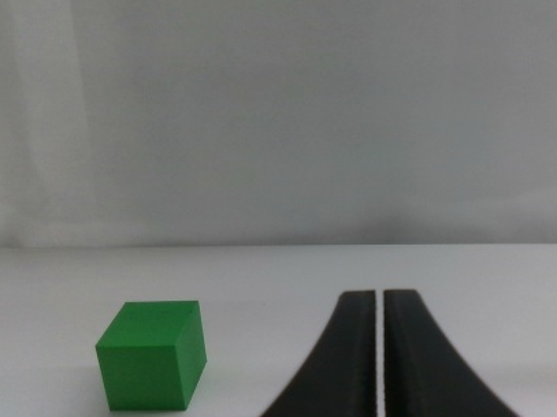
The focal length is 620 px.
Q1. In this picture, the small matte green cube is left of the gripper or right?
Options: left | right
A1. left

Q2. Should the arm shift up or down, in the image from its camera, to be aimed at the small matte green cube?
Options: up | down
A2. down

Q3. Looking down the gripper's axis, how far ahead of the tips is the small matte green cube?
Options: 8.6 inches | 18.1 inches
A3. 8.6 inches

